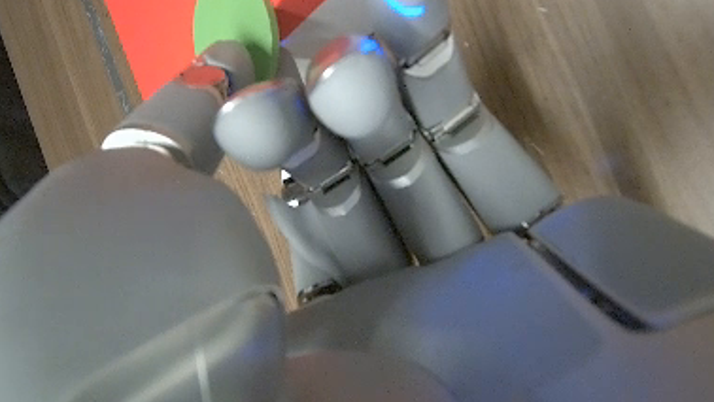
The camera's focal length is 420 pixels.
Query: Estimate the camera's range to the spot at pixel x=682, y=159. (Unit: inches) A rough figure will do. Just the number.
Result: 6
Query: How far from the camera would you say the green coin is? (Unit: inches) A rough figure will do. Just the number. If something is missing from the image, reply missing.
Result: 6
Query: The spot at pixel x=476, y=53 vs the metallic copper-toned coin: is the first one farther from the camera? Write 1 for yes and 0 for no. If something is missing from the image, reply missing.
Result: missing
